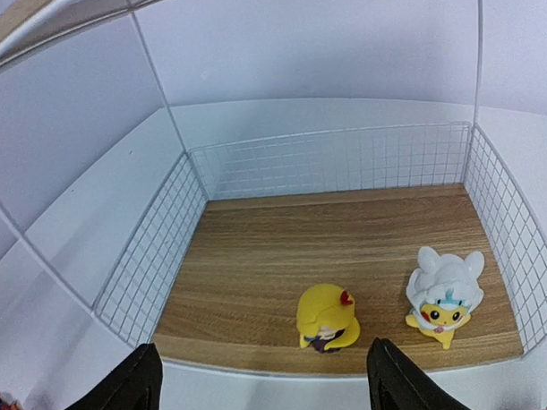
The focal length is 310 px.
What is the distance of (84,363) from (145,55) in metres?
0.682

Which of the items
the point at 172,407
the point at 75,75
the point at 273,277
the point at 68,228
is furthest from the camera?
the point at 75,75

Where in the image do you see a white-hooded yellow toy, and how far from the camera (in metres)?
(444, 297), 0.145 metres

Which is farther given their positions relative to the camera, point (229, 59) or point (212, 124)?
point (229, 59)

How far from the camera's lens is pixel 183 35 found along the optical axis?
1.928 feet

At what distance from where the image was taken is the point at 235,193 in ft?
1.189

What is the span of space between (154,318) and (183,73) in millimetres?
593

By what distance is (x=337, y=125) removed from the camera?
44.3cm

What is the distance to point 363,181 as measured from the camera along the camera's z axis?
1.060ft

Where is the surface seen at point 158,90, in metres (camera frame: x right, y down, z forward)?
(-0.303, -0.302, 0.736)

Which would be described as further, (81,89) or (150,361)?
(81,89)

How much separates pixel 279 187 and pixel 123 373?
29.7cm

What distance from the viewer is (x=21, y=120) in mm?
415

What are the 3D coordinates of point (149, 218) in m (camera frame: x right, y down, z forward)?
(-0.105, 0.012, 0.248)

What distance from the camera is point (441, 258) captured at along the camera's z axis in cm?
16.1

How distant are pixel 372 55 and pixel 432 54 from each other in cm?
10.5

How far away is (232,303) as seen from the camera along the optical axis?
0.800 feet

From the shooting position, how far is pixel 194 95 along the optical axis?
69.1cm
